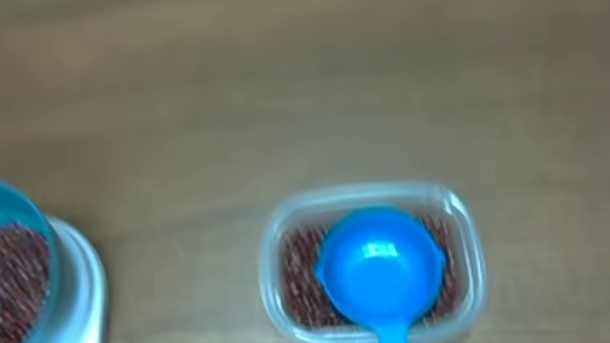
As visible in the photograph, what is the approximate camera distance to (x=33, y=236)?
465mm

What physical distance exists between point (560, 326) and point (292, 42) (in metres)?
0.360

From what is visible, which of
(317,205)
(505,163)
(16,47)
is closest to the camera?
(317,205)

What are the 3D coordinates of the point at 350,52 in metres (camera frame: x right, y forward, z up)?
(0.045, 0.574, 0.118)

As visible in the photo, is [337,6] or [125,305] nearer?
[125,305]

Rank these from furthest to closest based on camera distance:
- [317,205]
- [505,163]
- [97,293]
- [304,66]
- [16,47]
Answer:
[16,47], [304,66], [505,163], [97,293], [317,205]

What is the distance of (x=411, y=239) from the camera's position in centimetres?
43.6

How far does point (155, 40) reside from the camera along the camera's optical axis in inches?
23.61

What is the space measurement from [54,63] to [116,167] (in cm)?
15.4

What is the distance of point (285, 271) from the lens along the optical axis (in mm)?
441

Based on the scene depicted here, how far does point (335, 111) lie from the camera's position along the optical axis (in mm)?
548

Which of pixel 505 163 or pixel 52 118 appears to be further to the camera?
pixel 52 118

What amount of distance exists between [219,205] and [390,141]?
0.170m

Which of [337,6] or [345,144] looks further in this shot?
[337,6]

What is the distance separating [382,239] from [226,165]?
0.171 m

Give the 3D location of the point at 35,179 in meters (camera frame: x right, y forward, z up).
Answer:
(-0.270, 0.546, -0.008)

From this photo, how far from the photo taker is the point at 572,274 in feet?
1.545

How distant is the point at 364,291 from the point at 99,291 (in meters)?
0.228

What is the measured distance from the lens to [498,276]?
475mm

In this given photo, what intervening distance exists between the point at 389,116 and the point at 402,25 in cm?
10.5

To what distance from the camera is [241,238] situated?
0.505 m

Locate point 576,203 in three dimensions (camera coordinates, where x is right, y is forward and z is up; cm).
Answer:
(23.1, 49.5, -2.8)

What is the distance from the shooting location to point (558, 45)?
55.7 cm
